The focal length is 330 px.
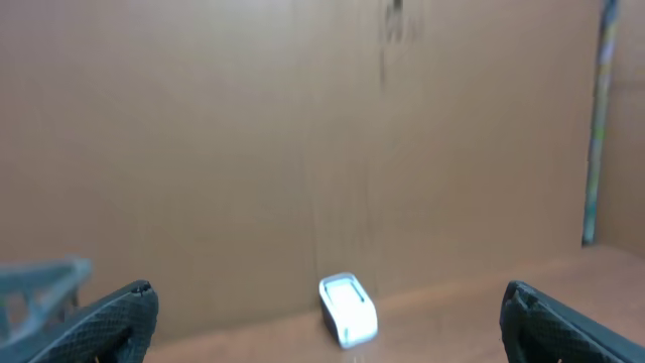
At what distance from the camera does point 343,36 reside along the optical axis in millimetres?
712

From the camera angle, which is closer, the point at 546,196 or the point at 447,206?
the point at 447,206

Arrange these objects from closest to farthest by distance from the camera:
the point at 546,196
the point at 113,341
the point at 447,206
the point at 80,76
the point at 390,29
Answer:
the point at 113,341, the point at 80,76, the point at 390,29, the point at 447,206, the point at 546,196

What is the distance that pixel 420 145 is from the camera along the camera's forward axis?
795 mm

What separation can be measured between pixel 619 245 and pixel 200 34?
124.7 centimetres

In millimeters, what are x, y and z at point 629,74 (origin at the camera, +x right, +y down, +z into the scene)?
(824, -293, 874)

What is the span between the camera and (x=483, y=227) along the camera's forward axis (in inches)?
34.47

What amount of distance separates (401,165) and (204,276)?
0.525 metres

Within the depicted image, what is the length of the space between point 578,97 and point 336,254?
78.1 cm

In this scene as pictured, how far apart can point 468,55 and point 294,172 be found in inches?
19.81

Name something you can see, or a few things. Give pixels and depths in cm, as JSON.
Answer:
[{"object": "white scanner", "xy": [348, 312], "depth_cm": 67.2}]

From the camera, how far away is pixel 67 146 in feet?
2.082

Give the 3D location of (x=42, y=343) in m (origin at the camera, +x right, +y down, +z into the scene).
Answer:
(-0.052, 0.030, 0.060)

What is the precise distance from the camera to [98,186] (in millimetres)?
658

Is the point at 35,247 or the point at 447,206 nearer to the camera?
the point at 35,247

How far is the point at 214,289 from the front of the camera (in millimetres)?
744

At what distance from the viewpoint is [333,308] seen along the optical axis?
2.226 ft

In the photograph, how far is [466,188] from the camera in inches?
33.21
